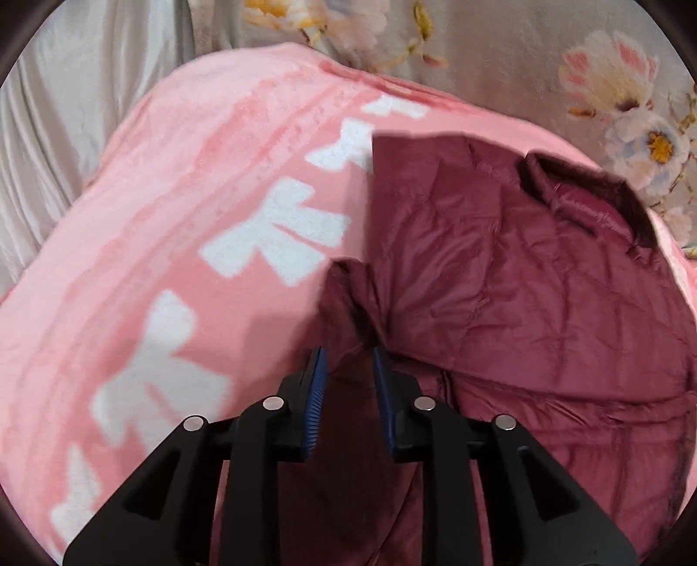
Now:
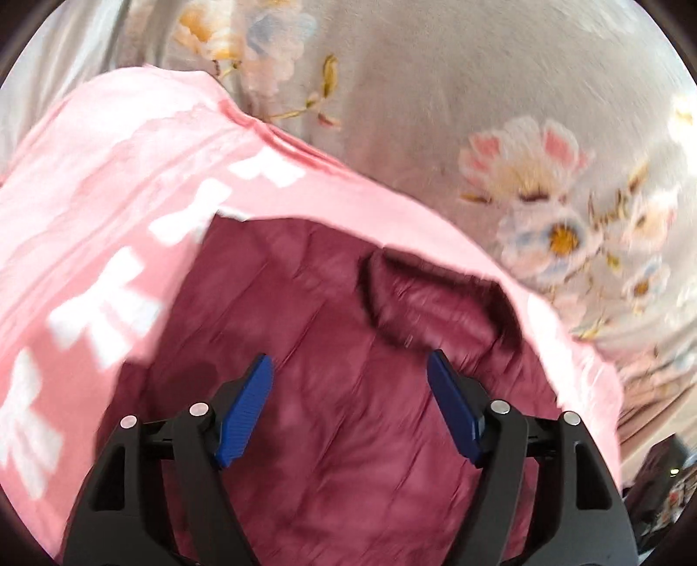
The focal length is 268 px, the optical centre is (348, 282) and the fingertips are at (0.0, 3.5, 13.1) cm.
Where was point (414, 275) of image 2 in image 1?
[560, 177]
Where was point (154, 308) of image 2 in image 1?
[339, 218]
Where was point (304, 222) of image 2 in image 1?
[457, 135]
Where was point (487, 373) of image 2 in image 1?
[637, 262]
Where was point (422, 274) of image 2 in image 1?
[567, 175]
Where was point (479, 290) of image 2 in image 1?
[612, 186]
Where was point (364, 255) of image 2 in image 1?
[518, 159]
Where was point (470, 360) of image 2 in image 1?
[621, 252]
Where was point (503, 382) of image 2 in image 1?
[648, 274]
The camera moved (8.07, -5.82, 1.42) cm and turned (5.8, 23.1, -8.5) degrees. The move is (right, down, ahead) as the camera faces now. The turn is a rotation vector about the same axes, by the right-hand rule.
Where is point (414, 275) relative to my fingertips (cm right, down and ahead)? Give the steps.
In image 1: (560, 177)
Lens distortion: too large to triangulate
Estimated depth ≈ 30.6 cm
Right of the camera ≈ 7.7 cm
Down from the camera ≈ -0.9 cm
From the fingertips = (right, down, depth) - fingertips = (7.7, -0.9, 30.6) - (0.0, 3.5, 13.1) = (7.7, -4.4, 17.5) cm
Between the fingers? no
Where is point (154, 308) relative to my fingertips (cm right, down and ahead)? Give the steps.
In image 1: (339, 218)
Lens distortion: too large to triangulate
Estimated depth ≈ 18.0 cm
Right of the camera ≈ -16.1 cm
Down from the camera ≈ 2.2 cm
From the fingertips = (right, down, depth) - fingertips = (-16.1, 2.2, 18.0) - (0.0, 3.5, 13.1) = (-16.1, -1.3, 4.9) cm
Between the fingers? no
